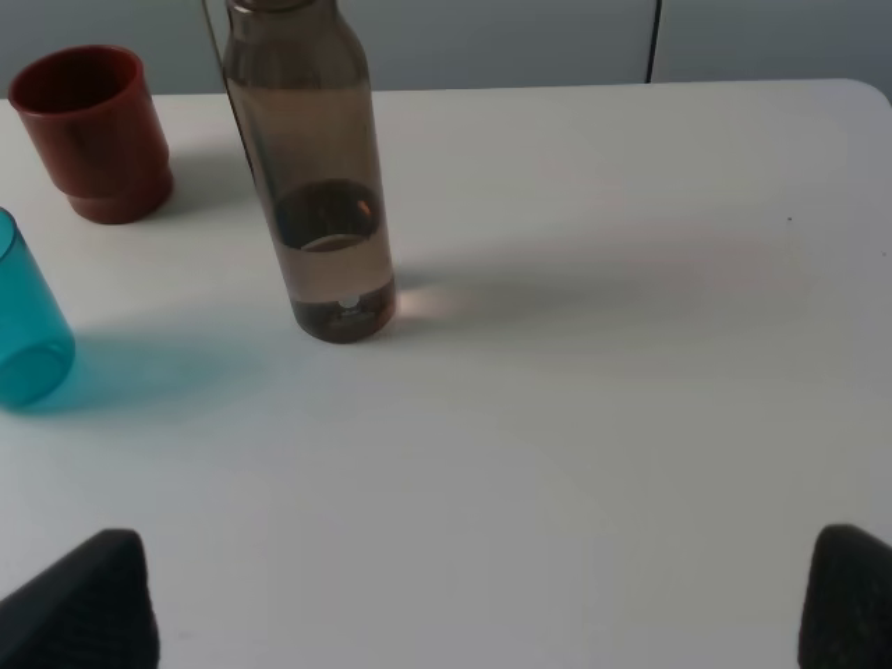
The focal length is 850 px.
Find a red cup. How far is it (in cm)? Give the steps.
Pixel: (94, 131)
Edges: (43, 162), (154, 107)
Apparent size = √((154 - 43)² + (162 - 107)²) = 124 px
True size ≈ 7.3 cm
Distance from the camera = focal length × true size / apparent size = 850 × 7.3 / 124 = 50.0 cm
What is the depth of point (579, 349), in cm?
46.8
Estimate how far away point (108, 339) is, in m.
0.485
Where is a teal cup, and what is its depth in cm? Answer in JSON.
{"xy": [24, 328], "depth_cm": 42.9}
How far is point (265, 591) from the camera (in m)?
0.380
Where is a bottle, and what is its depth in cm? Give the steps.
Pixel: (314, 180)
Edges: (254, 181), (376, 147)
Apparent size = √((376 - 254)² + (181 - 147)²) = 127 px
True size ≈ 5.9 cm
Distance from the camera = focal length × true size / apparent size = 850 × 5.9 / 127 = 39.5 cm
